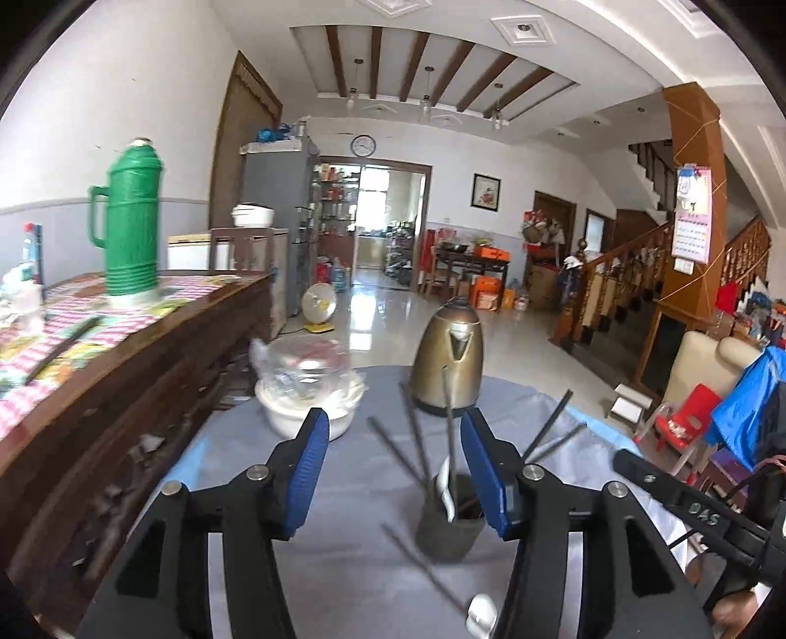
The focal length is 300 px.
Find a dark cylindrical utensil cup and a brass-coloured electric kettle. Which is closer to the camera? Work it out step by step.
Dark cylindrical utensil cup: pixel (443, 542), depth ~ 26.6 cm
Brass-coloured electric kettle: pixel (451, 342), depth ~ 55.0 cm
Compare the depths: 26.6 < 55.0
Answer: dark cylindrical utensil cup
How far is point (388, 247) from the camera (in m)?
4.71
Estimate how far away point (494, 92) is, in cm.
241.2
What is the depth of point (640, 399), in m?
1.46
